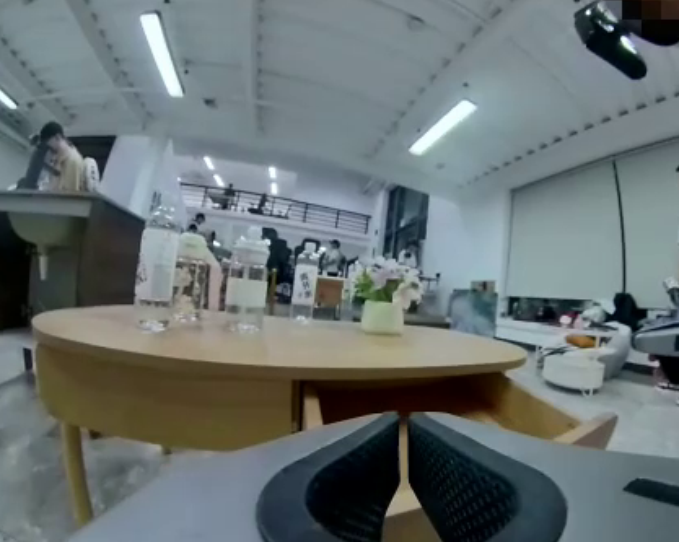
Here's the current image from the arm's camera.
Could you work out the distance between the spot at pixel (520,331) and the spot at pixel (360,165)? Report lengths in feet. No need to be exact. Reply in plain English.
~12 feet
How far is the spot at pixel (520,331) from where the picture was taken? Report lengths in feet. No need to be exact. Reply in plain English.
9 feet or so.
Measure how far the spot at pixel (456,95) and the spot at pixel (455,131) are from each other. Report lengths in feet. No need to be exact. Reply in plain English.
Just about 2 feet.
